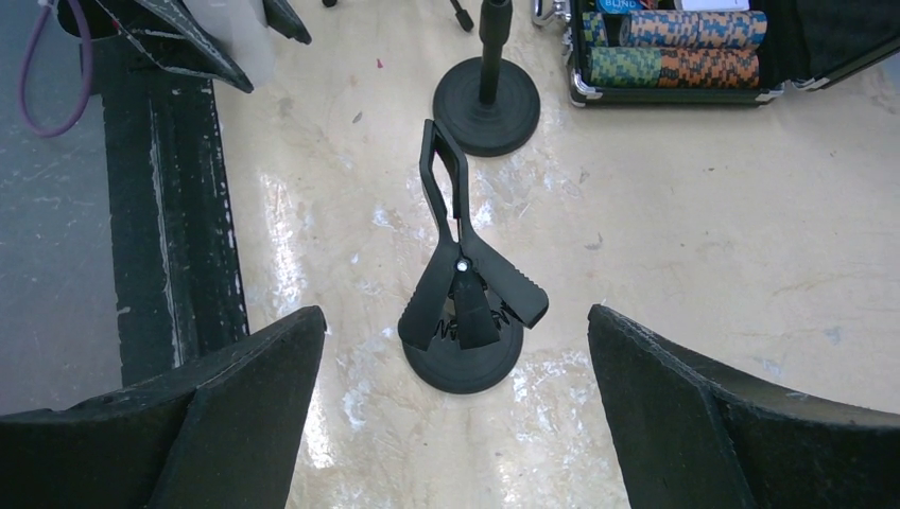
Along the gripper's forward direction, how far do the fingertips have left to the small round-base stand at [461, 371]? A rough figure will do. 12 cm.
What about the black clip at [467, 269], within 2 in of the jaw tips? Yes.
